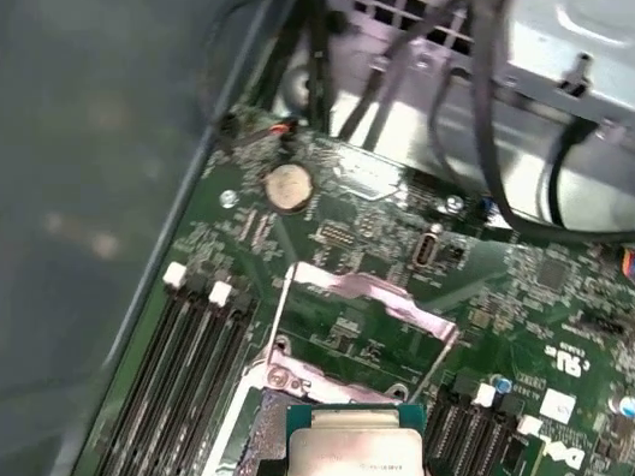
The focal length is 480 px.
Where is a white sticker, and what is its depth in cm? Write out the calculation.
Pixel: (559, 405)
Edges: (542, 400), (571, 411)
Size in pixels = sqrt((571 - 542)^2 + (411 - 400)^2) = 31 px
Real size: about 1.4 cm
Distance from the camera = focal length * real size / size in pixels = 480 * 1.4 / 31 = 21.7 cm
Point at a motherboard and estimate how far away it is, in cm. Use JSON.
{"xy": [328, 273], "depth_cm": 21.1}
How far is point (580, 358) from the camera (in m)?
0.208
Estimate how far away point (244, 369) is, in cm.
20.3
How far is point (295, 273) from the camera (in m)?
0.209
